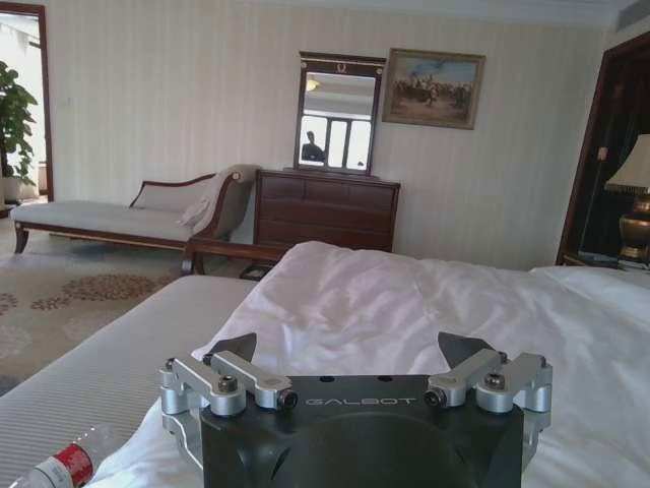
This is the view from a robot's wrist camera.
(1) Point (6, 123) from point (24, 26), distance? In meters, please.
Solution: 1.350 m.
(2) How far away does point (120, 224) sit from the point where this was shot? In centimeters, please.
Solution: 312.7 cm.
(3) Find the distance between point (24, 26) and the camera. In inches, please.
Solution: 146.6 in.
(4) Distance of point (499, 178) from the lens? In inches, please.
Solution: 141.0 in.
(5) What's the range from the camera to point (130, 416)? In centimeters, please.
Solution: 82.7 cm.
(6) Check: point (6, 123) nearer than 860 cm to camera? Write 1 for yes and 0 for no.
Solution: 1
